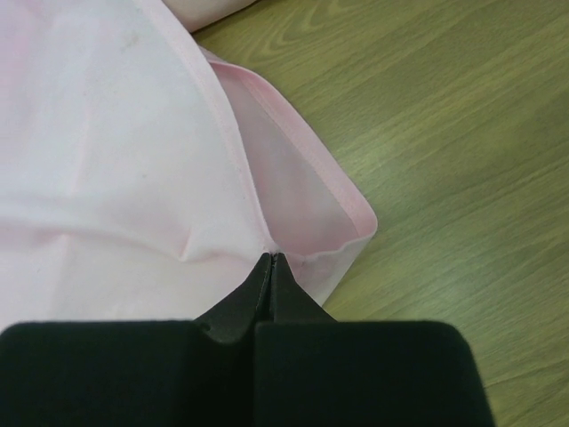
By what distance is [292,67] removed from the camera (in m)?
0.247

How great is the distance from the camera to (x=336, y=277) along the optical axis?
241 mm

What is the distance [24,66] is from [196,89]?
0.453 ft

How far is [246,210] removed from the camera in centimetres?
23.4

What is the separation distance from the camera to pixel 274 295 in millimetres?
97

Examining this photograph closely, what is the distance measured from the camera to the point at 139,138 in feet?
0.803

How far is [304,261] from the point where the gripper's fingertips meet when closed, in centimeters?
8.3

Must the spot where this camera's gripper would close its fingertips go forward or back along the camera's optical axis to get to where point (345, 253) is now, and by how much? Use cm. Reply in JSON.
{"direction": "forward", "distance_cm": 8.9}

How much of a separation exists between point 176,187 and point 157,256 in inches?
2.03

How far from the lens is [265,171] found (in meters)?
0.244

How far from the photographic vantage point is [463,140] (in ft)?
0.760

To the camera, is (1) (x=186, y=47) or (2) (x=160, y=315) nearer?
(1) (x=186, y=47)

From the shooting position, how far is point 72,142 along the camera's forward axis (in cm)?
25.1

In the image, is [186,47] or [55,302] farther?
[55,302]

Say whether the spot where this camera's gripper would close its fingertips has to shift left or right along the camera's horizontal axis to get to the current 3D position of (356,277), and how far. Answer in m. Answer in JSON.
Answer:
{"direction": "right", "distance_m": 0.054}

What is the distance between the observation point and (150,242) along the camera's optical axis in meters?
0.246

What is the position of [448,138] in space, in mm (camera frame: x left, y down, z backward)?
(-109, -52, -233)

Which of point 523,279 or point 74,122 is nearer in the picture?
point 523,279

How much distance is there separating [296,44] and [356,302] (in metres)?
0.187

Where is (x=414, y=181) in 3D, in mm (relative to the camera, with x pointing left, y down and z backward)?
(-86, -23, -236)

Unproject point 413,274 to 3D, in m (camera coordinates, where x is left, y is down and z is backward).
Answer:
(-0.086, 0.040, -0.236)

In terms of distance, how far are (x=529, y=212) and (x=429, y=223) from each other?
0.209 ft

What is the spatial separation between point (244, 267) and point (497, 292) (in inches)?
6.66

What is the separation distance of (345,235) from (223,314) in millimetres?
166

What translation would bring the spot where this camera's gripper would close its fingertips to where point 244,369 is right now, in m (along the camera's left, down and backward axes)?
(0.000, 0.002, 0.101)
